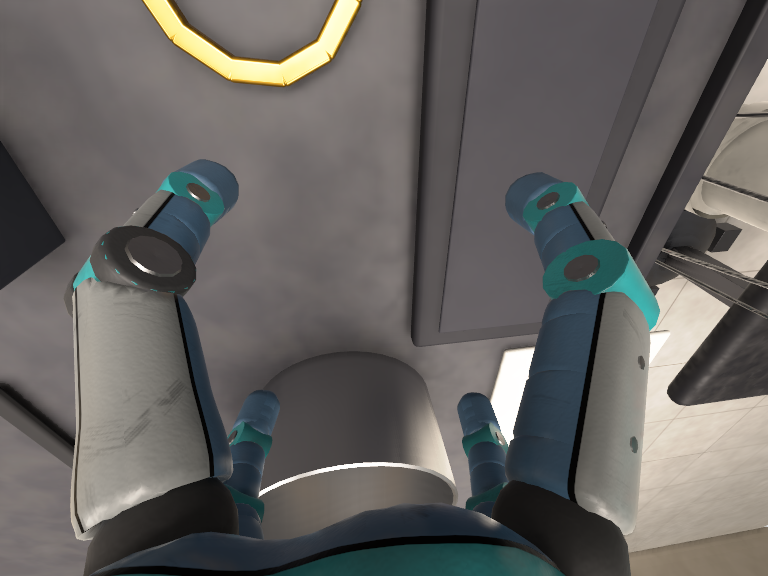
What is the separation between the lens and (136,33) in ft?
0.505

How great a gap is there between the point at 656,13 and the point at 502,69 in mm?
79

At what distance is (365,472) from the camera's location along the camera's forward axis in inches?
14.94

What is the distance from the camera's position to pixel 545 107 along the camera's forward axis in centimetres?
17.8

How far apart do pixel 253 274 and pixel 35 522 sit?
0.464m

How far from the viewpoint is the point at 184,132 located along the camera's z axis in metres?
0.180

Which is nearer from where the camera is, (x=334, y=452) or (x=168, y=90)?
(x=168, y=90)

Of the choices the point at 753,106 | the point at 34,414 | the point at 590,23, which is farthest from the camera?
the point at 753,106

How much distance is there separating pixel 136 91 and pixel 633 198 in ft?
1.052

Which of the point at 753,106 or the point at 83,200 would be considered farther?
the point at 753,106

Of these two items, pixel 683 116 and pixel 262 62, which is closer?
pixel 262 62

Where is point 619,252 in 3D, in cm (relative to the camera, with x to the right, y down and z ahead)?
(4.0, -0.6, 5.7)

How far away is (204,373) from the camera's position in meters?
0.052

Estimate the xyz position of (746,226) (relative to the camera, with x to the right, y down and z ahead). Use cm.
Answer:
(140.3, -23.8, 127.6)

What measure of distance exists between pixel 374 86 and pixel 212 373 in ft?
0.854

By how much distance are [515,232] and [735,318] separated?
0.945m

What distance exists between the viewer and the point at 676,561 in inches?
164.26

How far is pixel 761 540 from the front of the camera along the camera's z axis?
433.5cm

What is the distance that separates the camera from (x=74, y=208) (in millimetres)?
195

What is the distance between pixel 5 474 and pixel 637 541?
5.758 meters

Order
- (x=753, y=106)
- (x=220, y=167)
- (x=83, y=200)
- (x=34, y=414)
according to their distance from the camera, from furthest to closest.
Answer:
1. (x=753, y=106)
2. (x=34, y=414)
3. (x=83, y=200)
4. (x=220, y=167)

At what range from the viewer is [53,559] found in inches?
18.11

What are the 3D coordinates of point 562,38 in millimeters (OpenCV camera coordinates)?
(87, -121, 160)
